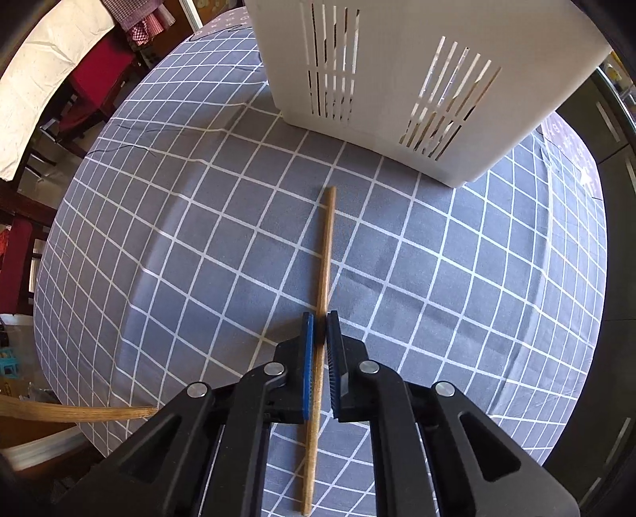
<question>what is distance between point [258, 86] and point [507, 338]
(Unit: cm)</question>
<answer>Around 26 centimetres.</answer>
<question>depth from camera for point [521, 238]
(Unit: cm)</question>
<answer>Around 13 centimetres.</answer>
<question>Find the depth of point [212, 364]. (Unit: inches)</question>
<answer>Around 5 inches.</answer>
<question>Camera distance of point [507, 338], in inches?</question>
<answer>Around 5 inches.</answer>
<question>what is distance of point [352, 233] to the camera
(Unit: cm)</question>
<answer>Around 14 centimetres.</answer>
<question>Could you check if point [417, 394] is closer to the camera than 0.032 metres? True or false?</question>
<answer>False.</answer>
